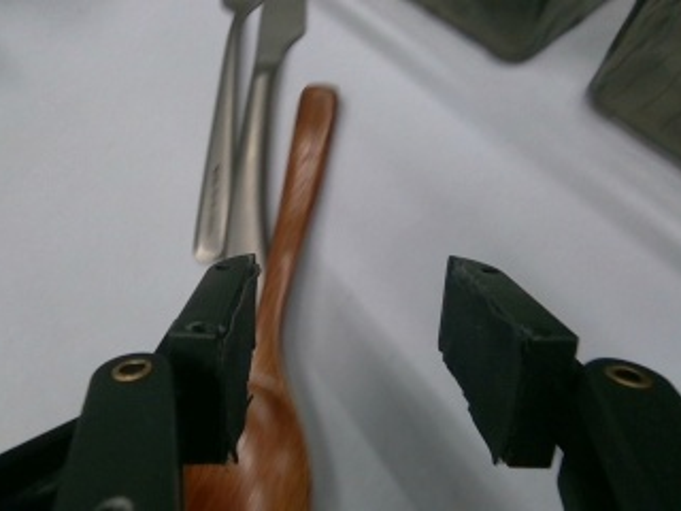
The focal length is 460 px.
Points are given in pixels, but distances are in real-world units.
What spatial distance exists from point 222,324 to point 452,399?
0.09 metres

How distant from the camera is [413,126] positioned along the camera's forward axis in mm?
180

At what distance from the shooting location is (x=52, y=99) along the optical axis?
0.674 feet

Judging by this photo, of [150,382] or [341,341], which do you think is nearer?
[150,382]

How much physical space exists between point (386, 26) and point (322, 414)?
0.538ft

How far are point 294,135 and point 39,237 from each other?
0.354 feet

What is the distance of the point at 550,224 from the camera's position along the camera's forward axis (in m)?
0.16

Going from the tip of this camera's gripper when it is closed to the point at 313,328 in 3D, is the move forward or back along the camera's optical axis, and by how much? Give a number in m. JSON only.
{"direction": "forward", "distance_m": 0.036}

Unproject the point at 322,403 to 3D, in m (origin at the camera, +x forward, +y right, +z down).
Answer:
(0.139, -0.006, 0.044)

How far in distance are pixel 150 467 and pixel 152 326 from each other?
11.2cm

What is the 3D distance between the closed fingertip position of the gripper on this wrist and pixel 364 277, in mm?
43

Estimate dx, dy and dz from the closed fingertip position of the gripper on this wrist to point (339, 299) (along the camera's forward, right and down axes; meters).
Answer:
(0.040, 0.000, 0.008)

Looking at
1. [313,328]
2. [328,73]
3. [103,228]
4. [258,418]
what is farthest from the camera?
[328,73]

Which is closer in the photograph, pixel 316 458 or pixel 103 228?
pixel 316 458

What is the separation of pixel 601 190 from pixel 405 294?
0.08 metres

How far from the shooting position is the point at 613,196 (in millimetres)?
161

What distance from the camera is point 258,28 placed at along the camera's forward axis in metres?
0.21

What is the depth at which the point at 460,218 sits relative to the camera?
0.529 ft

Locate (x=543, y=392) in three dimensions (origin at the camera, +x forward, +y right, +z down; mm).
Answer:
(65, 27, 19)

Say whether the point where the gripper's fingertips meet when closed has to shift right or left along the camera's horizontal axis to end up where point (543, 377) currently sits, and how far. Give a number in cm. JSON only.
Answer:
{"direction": "right", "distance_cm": 2.7}

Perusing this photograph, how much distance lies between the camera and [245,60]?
7.96 inches

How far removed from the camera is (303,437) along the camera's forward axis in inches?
4.99

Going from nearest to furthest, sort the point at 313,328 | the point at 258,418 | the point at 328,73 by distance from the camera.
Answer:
1. the point at 258,418
2. the point at 313,328
3. the point at 328,73

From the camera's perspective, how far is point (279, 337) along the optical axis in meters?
0.15

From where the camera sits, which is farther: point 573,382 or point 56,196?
point 56,196

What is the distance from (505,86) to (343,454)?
0.484 ft

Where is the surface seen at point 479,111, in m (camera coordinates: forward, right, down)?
(0.180, 0.052, -0.055)
